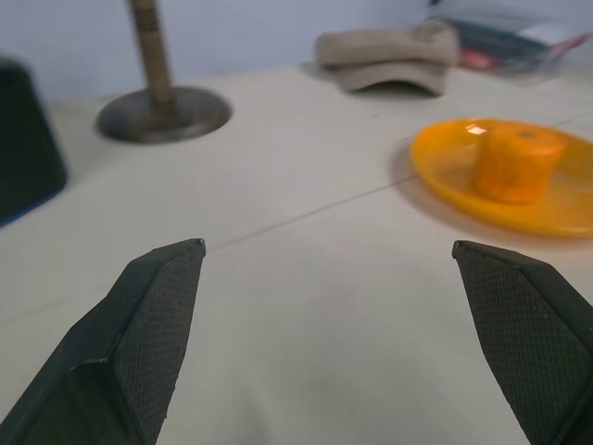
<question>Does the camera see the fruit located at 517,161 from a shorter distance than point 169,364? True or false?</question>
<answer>false</answer>
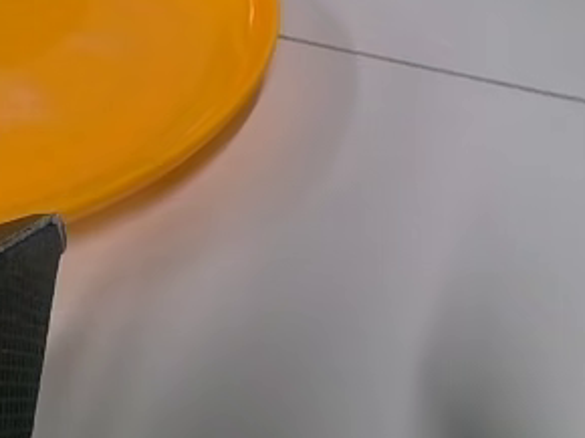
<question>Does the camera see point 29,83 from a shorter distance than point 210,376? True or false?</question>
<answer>false</answer>
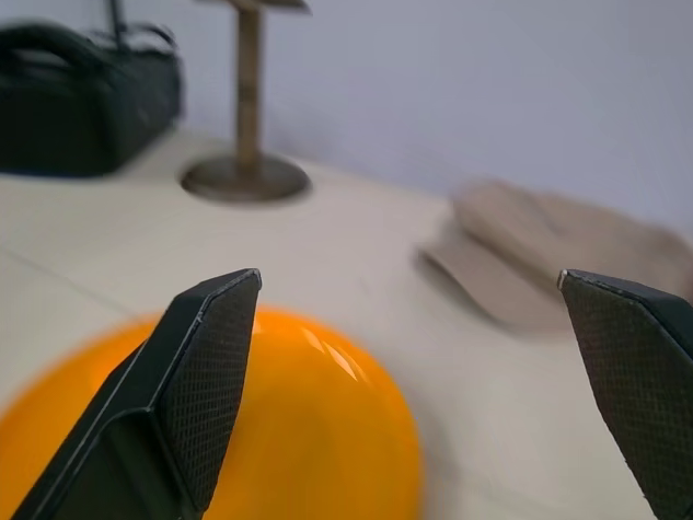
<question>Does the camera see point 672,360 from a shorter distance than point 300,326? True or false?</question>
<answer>true</answer>
